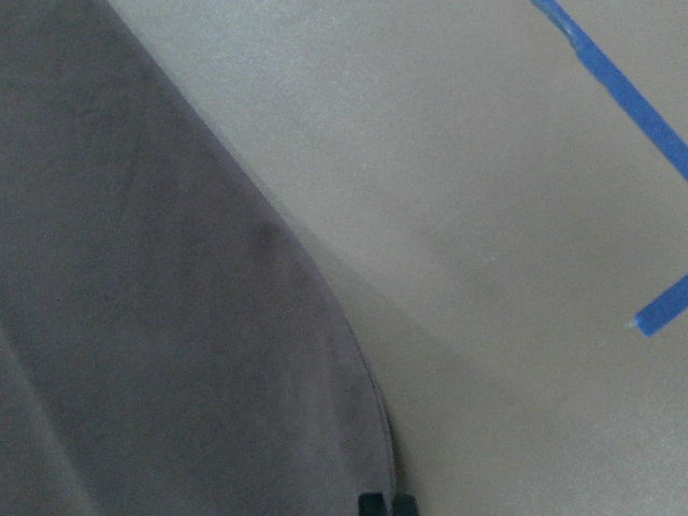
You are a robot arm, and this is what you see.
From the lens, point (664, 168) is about 0.204 m away.
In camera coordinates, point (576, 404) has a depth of 0.194 m.
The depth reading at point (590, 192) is 0.205 m.
